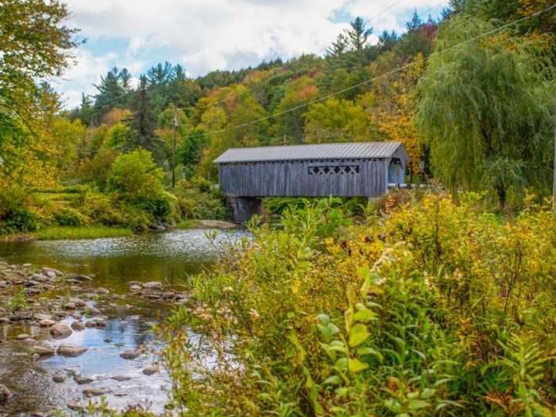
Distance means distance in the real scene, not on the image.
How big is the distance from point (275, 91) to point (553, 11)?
42.4m

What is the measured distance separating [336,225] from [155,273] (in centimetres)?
1012

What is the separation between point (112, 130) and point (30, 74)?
103ft

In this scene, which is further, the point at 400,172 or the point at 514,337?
the point at 400,172

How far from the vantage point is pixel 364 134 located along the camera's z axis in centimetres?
3825

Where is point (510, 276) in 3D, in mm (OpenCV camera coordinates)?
(1228, 361, 2847)

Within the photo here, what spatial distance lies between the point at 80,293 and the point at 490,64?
13.7 m

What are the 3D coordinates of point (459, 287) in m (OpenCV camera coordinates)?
(0.83, 0.36, 2.44)

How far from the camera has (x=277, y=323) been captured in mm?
2798

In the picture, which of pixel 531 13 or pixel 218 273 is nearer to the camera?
pixel 218 273

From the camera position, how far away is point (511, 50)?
17124 mm

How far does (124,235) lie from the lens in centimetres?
2362

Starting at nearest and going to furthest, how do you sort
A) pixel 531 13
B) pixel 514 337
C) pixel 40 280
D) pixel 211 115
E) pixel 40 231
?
1. pixel 514 337
2. pixel 40 280
3. pixel 40 231
4. pixel 531 13
5. pixel 211 115

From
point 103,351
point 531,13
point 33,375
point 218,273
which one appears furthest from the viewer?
point 531,13

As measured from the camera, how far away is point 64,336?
7524 millimetres

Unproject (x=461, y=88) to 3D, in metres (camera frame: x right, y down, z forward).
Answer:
(5.57, -3.67, 16.17)

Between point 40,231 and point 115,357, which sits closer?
point 115,357

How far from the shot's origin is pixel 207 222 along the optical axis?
99.6 feet

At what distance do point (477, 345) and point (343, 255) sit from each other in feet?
3.52

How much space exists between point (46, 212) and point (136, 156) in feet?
24.1

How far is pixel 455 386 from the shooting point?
7.09ft

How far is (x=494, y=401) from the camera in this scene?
190 centimetres

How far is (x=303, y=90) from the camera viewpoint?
57423 mm
